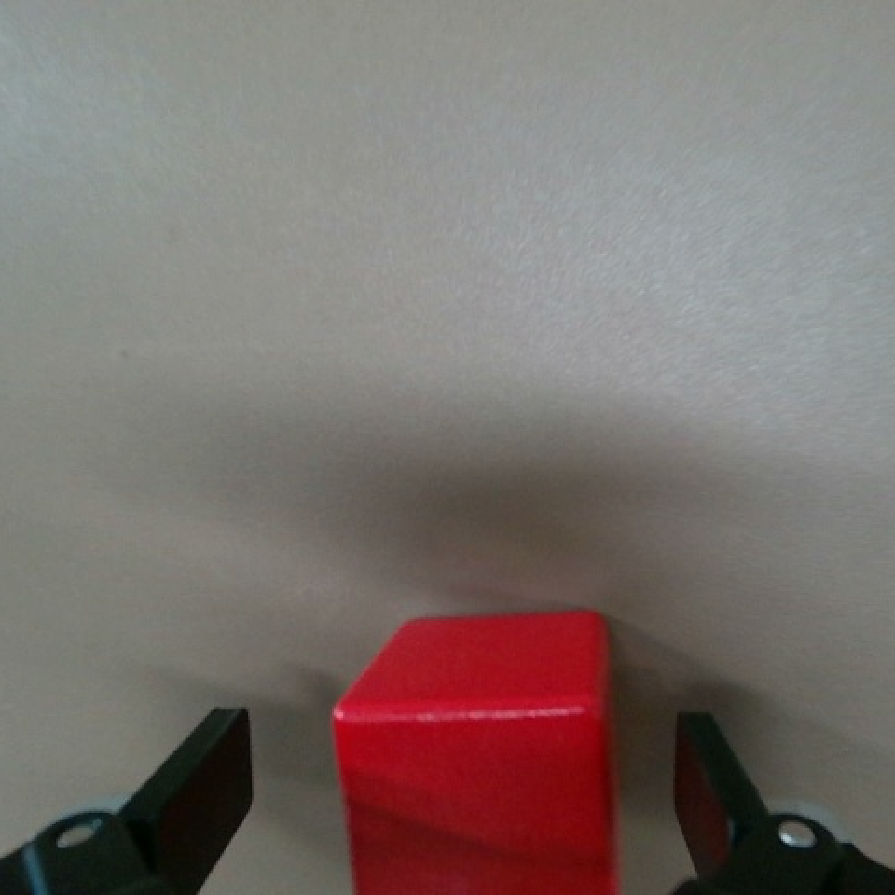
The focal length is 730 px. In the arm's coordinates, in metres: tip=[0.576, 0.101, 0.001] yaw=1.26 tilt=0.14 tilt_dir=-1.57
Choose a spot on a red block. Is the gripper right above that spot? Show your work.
Red block: at (480, 756)
Going straight down, the gripper lands at: (465, 728)
Offset right in the image ≈ 0.010 m
Offset up in the image ≈ 0.014 m (as if seen from straight overhead; perspective puts the point's pixel below the landing spot)
Image right, in the arm's axes = (cos(yaw), sin(yaw)) = (cos(1.26), sin(1.26)) = (0.306, 0.952)
Image up, in the arm's axes = (-sin(yaw), cos(yaw)) = (-0.952, 0.306)
Move = offset right × image right + offset up × image up = 0.010 × (0.306, 0.952) + 0.014 × (-0.952, 0.306) = (-0.010, 0.014) m
New position = tip + move = (0.576, 0.101) + (-0.010, 0.014) = (0.566, 0.115) m
Distance to move = √((-0.010)² + 0.014²) = 0.017 m
Lined up (within 0.02 m)? 0.017 < 0.02, so yes
